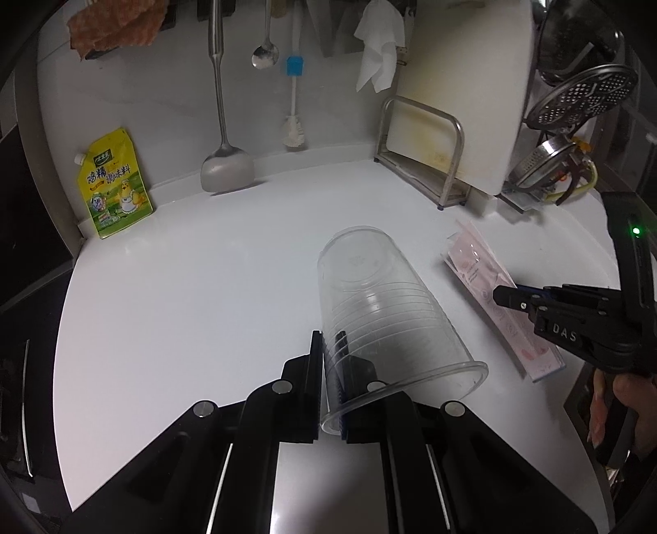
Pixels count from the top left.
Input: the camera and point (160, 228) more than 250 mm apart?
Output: yes
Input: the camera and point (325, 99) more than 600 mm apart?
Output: no
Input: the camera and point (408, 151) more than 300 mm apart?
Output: yes
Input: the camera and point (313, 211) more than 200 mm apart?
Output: yes
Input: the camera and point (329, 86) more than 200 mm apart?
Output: yes
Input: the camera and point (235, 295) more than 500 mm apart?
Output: no
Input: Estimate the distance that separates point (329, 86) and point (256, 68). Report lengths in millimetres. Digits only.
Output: 144
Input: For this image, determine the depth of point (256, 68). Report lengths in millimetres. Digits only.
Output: 297
